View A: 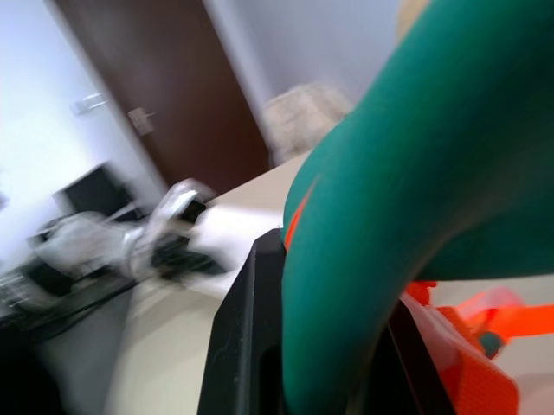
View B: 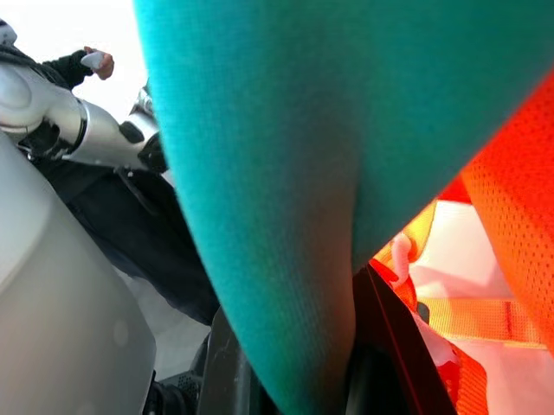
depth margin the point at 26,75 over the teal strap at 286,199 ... 22.8 centimetres
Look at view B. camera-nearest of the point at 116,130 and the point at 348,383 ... the point at 348,383
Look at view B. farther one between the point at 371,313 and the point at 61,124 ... the point at 61,124
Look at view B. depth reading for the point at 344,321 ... 6.0 centimetres
